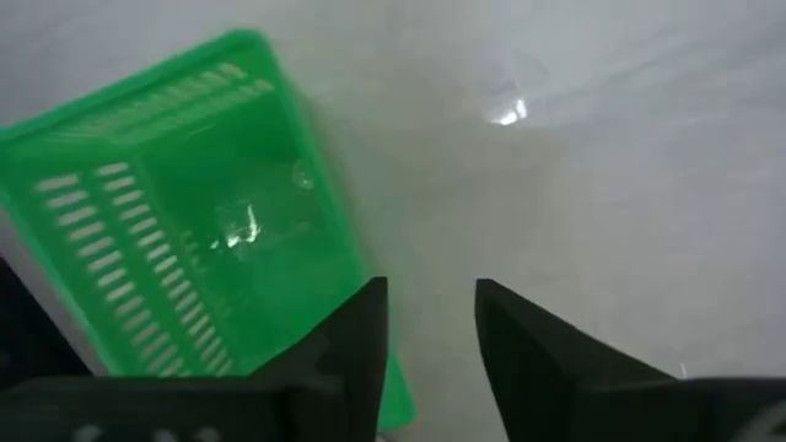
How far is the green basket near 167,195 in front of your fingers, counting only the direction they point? roughly 9.9 cm
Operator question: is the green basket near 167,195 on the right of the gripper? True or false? false
